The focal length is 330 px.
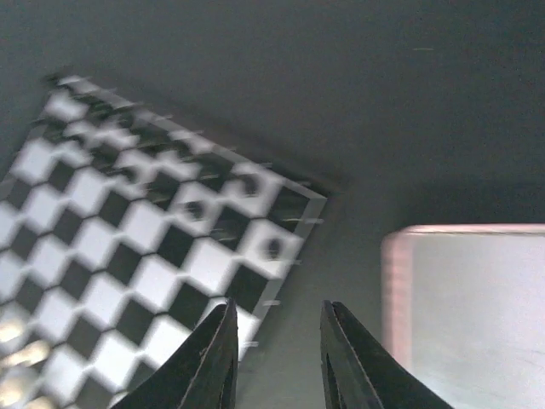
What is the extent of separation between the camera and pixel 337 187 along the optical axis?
0.232 m

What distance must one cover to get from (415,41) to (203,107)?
0.174 m

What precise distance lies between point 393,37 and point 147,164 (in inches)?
8.51

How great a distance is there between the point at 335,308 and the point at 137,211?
21.3 centimetres

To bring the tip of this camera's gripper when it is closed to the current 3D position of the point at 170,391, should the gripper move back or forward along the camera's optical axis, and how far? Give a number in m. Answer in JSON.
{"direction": "back", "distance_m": 0.043}

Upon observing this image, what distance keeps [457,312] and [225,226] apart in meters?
0.165

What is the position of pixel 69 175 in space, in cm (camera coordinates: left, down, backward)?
(16.9, -2.6, -28.0)

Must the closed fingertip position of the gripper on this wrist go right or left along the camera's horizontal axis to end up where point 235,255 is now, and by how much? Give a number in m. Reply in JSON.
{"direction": "left", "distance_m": 0.027}

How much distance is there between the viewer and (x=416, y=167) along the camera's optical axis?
0.771 ft

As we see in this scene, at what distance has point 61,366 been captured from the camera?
0.251 metres

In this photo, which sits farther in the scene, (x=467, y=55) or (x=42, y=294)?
(x=42, y=294)

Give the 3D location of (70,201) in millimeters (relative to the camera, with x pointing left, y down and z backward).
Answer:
(165, -3, -275)

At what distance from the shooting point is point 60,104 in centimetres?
29.5

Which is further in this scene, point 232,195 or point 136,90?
point 136,90

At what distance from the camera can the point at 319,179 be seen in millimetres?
235

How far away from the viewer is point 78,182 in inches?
10.88

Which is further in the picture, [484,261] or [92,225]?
[92,225]

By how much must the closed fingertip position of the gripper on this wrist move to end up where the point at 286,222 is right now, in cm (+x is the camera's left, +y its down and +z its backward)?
(-0.9, -2.1, -13.7)

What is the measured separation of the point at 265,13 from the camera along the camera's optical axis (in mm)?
282

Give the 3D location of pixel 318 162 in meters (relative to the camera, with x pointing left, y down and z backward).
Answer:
(-0.037, -0.032, -0.251)

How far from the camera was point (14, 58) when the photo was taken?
338 millimetres

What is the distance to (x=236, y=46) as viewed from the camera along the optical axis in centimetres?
28.3

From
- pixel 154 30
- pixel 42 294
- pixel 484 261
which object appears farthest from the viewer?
pixel 154 30

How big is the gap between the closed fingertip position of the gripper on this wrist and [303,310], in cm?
14.7

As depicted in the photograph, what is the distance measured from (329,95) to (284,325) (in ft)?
0.573

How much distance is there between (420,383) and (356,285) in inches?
7.16

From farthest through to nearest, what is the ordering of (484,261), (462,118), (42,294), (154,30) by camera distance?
(154,30) > (42,294) > (462,118) > (484,261)
